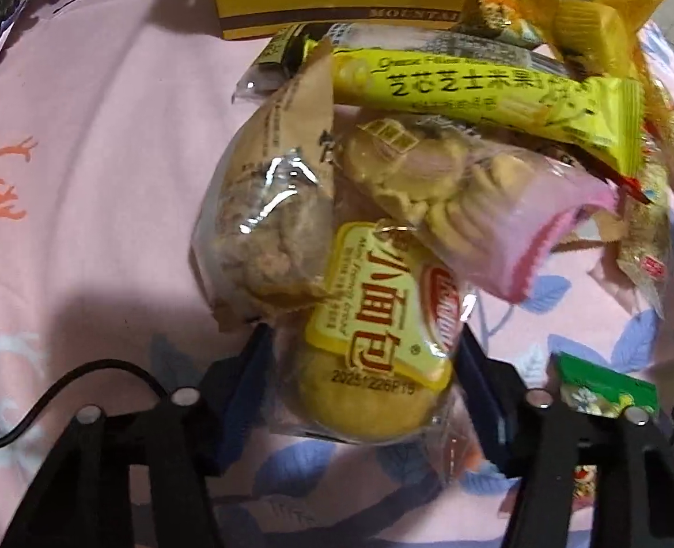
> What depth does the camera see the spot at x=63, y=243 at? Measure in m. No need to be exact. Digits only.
0.14
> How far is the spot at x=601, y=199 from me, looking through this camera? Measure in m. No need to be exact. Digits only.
0.09
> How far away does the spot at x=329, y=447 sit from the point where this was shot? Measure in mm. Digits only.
120
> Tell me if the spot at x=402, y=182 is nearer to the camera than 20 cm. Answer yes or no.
yes
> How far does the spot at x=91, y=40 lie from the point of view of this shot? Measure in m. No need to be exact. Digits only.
0.18
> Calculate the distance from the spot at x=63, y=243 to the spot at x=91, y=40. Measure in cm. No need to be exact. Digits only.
17
